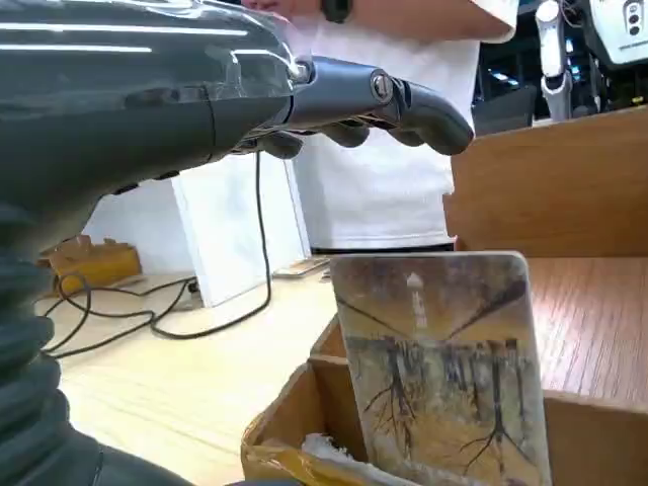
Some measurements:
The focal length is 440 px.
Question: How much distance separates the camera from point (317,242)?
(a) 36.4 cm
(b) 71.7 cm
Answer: (b)

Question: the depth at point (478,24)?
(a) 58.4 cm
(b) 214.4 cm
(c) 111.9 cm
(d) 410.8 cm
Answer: (a)

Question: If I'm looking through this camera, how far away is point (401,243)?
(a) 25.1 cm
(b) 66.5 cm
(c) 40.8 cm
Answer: (b)

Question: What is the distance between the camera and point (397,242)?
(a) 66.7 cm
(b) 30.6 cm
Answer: (a)

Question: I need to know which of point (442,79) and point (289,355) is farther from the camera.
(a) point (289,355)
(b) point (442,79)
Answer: (b)

